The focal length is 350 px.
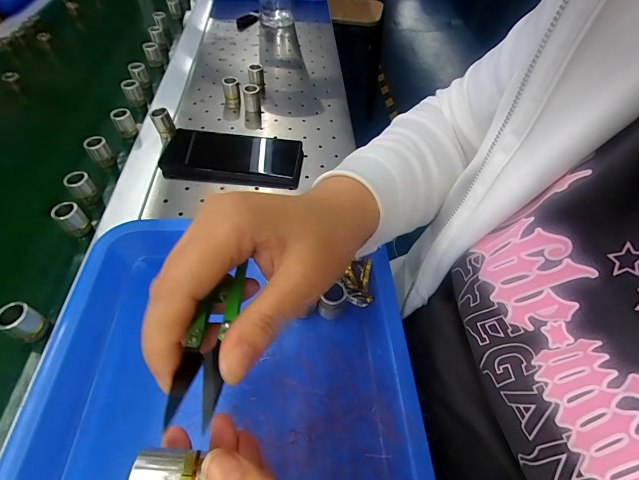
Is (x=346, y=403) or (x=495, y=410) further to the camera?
(x=346, y=403)

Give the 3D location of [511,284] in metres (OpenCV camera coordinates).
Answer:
(0.106, 0.024, 0.190)

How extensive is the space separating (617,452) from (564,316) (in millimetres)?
61

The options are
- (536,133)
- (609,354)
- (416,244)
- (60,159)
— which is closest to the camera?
(609,354)

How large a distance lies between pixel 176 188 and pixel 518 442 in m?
0.385

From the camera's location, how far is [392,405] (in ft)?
0.782

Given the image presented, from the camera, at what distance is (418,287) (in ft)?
0.977

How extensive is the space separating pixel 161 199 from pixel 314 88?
296mm

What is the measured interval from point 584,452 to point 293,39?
0.709 m

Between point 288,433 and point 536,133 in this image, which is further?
point 288,433

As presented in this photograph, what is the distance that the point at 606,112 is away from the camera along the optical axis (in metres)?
0.161

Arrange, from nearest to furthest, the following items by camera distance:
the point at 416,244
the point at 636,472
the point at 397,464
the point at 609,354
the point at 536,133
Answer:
the point at 636,472
the point at 609,354
the point at 536,133
the point at 397,464
the point at 416,244

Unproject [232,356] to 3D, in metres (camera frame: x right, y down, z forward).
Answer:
(-0.032, 0.043, 0.127)

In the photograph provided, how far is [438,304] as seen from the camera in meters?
0.285

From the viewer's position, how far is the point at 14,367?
276 millimetres

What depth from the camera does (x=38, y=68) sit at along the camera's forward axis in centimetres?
64.7

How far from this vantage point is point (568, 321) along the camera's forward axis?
17.8 centimetres

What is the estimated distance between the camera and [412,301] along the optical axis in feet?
1.015

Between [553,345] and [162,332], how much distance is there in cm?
18.6

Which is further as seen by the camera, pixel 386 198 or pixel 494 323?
pixel 386 198

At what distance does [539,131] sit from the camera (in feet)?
0.630

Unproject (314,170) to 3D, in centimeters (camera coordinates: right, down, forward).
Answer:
(-0.7, -8.5, 42.4)

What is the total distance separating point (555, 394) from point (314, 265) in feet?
0.421
